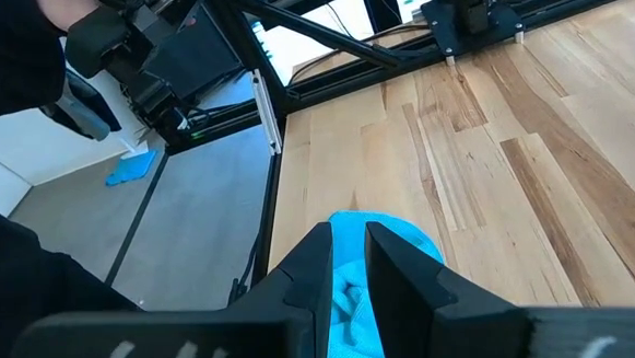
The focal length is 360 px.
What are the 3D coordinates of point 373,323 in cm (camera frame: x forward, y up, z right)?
(33.9, -13.8, 5.3)

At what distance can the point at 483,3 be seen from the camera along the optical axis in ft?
1.792

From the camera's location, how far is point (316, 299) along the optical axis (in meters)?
0.062

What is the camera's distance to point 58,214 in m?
2.880

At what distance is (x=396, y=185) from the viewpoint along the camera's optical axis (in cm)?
46.9

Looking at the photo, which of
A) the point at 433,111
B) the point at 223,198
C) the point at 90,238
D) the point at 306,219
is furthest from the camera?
the point at 90,238

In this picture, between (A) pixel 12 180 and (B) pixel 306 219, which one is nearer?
(B) pixel 306 219

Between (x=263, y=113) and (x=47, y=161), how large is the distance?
3579 mm

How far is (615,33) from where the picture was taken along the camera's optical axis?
492 mm

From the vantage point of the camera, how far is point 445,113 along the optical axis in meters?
0.524

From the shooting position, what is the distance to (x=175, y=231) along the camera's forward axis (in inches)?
81.60

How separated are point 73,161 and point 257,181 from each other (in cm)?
344.7

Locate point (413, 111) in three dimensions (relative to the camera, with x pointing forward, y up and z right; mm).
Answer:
(554, 106, 150)

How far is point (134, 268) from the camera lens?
1.994 metres

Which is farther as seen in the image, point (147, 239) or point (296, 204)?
point (147, 239)

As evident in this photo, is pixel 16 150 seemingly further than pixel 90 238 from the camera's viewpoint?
Yes

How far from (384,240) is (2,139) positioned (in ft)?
13.451

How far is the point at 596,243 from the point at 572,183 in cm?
7.4

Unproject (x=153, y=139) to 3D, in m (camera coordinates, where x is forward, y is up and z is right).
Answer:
(3.102, 0.347, -1.442)

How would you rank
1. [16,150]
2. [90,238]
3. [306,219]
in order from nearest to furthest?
[306,219]
[90,238]
[16,150]

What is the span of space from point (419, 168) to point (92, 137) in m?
2.907

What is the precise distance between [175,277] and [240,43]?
60.57 inches

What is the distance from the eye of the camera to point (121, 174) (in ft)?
9.464
